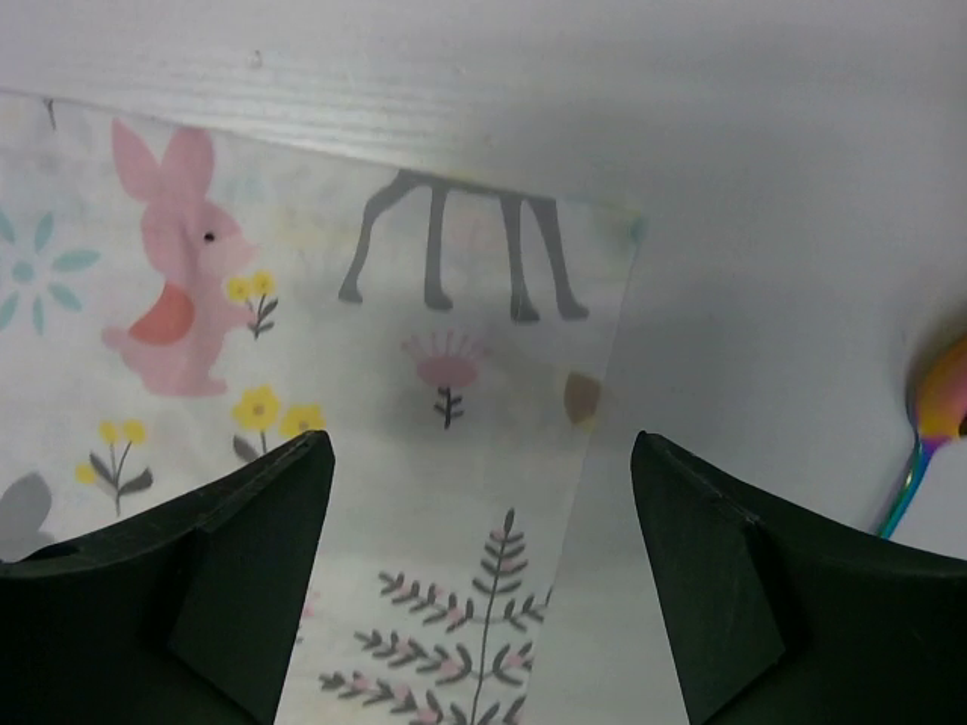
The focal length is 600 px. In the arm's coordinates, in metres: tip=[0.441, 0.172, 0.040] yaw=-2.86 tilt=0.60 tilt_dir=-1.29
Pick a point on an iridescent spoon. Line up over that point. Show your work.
Iridescent spoon: pixel (939, 396)
Where the gripper would land: (480, 399)
Gap right in the image ≈ 0.132 m
Gap up in the image ≈ 0.003 m
Image right, in the arm's axes = (cos(yaw), sin(yaw)) = (cos(-2.86), sin(-2.86)) = (-0.961, -0.278)
Image up, in the arm's axes = (-sin(yaw), cos(yaw)) = (0.278, -0.961)
Move = gap right × image right + gap up × image up = 0.132 × (-0.961, -0.278) + 0.003 × (0.278, -0.961) = (-0.126, -0.040) m
New position = tip + move = (0.441, 0.172) + (-0.126, -0.040) = (0.315, 0.132) m
Distance to move = √((-0.126)² + (-0.040)²) = 0.132 m
Lined up before moving (within 0.02 m)? 0.132 ≥ 0.02, so no
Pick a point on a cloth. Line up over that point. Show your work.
Cloth: pixel (216, 295)
Where the gripper would land: (480, 399)
Gap right in the image ≈ -0.076 m
Gap up in the image ≈ 0.032 m
Image right, in the arm's axes = (cos(yaw), sin(yaw)) = (cos(-2.86), sin(-2.86)) = (-0.961, -0.278)
Image up, in the arm's axes = (-sin(yaw), cos(yaw)) = (0.278, -0.961)
Move = gap right × image right + gap up × image up = -0.076 × (-0.961, -0.278) + 0.032 × (0.278, -0.961) = (0.082, -0.010) m
New position = tip + move = (0.441, 0.172) + (0.082, -0.010) = (0.523, 0.162) m
Distance to move = √(0.082² + (-0.010)²) = 0.083 m
Lined up before moving (within 0.02 m)? 0.083 ≥ 0.02, so no
